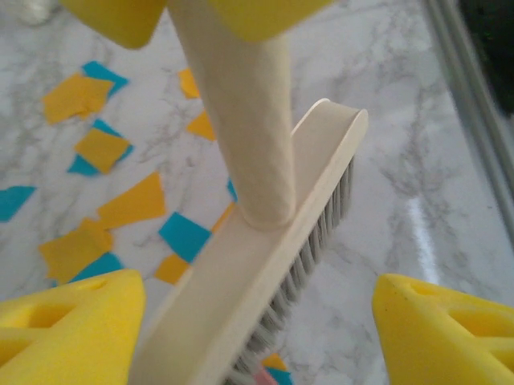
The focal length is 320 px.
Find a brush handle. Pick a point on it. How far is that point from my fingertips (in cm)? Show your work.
Where the fingertips would meet: at (259, 289), depth ≈ 9.5 cm
Brush handle: at (242, 76), depth ≈ 6.2 cm
Forward = object depth − fingertip depth = 6.2 − 9.5 = -3.3 cm
Right of the fingertips ≈ -0.4 cm
Down from the fingertips ≈ -5.2 cm
Total distance = √(forward² + right² + down²) = √((-3.3)² + (-0.4)² + (-5.2)²) = 6.2 cm
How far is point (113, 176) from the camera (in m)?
0.37
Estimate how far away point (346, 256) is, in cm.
30.5
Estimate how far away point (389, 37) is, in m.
0.41
